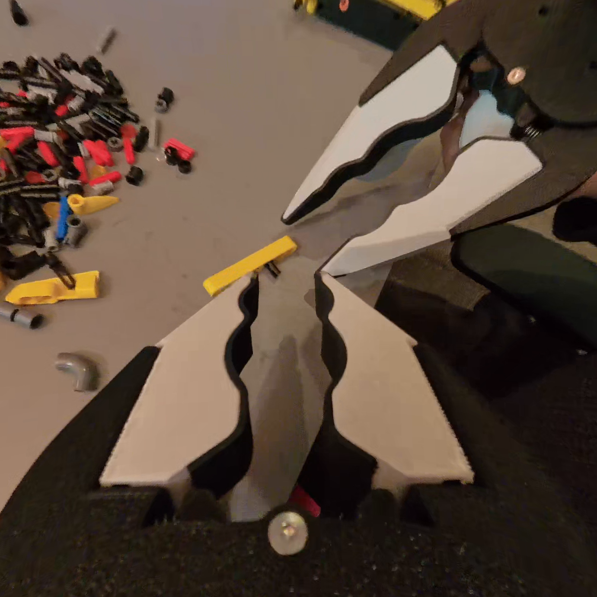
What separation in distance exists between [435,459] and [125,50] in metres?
0.294

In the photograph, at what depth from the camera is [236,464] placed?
7.1 cm

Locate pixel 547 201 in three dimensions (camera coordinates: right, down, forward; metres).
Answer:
(0.096, -0.037, 0.139)

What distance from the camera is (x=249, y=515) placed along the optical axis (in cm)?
14.2

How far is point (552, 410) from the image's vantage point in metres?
0.192

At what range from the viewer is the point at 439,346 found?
0.321m

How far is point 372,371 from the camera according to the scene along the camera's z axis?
0.086 m

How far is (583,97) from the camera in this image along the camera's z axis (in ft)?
0.439

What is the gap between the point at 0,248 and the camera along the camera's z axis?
0.158 meters

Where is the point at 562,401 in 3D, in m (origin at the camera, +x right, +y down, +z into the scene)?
(0.145, 0.057, 0.192)

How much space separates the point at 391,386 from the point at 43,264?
6.76 inches

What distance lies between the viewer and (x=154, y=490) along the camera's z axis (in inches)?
2.34

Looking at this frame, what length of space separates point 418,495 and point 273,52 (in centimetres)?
29.9

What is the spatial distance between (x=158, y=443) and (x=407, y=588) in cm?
4.9

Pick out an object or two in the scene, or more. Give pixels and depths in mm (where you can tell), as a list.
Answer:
- grey table (234,76): 246 mm
- yellow beam (250,264)
